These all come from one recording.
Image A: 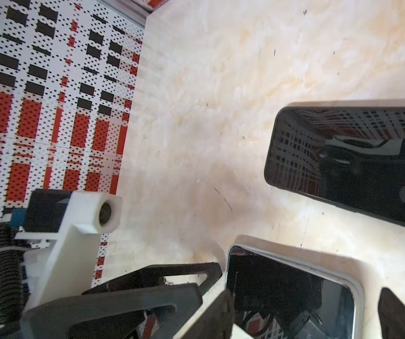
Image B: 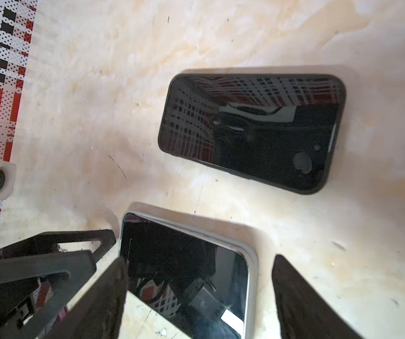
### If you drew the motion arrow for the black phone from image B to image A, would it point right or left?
right

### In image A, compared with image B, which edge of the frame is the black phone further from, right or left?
left

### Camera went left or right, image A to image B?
right

